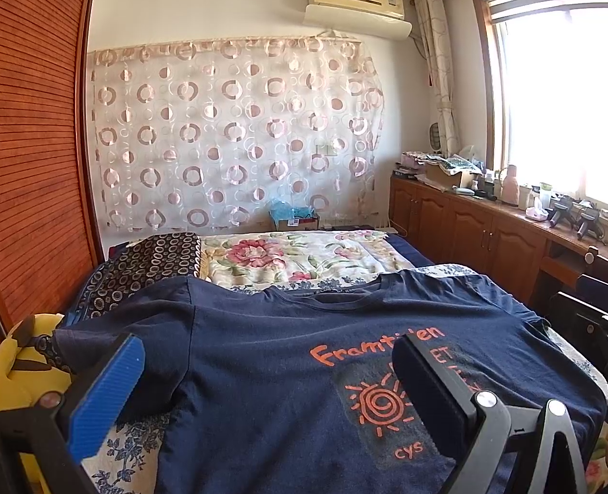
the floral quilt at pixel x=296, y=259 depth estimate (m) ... 1.30
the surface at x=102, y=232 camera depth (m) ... 1.91
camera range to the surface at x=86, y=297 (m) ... 0.33
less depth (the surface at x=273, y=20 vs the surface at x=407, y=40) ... surface at x=273, y=20
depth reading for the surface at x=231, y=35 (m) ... 1.70
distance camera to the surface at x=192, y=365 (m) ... 0.27
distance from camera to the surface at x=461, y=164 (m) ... 1.77
